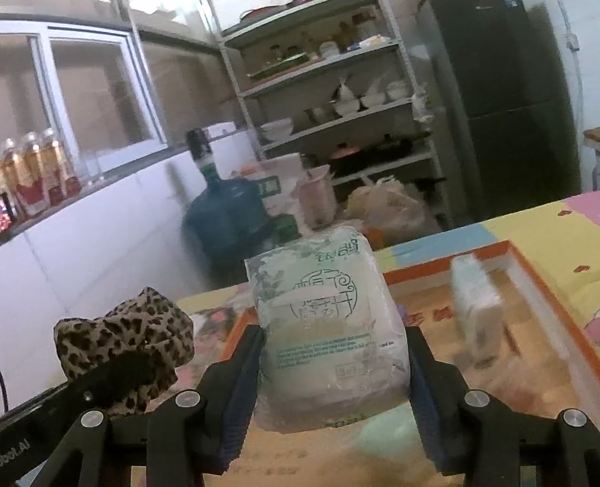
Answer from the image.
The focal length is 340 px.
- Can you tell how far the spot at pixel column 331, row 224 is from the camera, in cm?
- 153.7 centimeters
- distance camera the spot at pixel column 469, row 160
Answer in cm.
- 175.9 centimeters
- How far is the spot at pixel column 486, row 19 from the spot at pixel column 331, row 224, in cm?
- 136.9 centimeters
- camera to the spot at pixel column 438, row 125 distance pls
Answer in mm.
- 1968 millimeters
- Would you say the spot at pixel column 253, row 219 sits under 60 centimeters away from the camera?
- No
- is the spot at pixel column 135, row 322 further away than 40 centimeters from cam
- No
